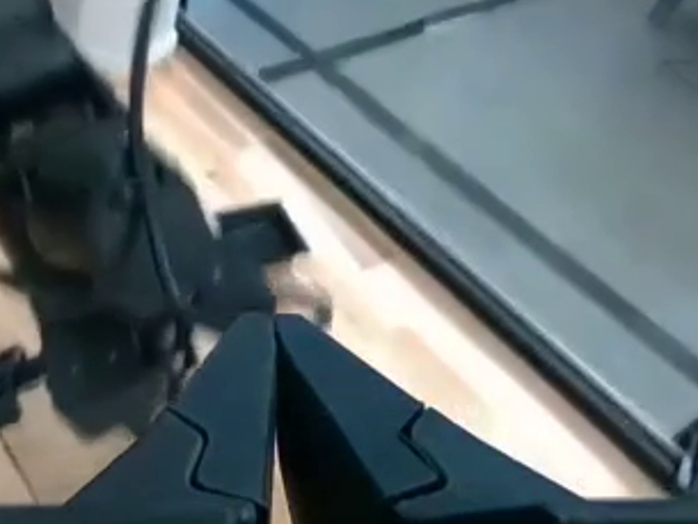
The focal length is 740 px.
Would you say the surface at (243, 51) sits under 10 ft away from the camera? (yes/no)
yes
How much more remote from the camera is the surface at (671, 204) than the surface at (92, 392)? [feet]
6.5 ft
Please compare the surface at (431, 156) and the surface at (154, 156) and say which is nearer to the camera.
the surface at (154, 156)
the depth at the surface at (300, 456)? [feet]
0.3 ft
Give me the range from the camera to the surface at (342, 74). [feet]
7.9 ft
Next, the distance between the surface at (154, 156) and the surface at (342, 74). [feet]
7.1 ft
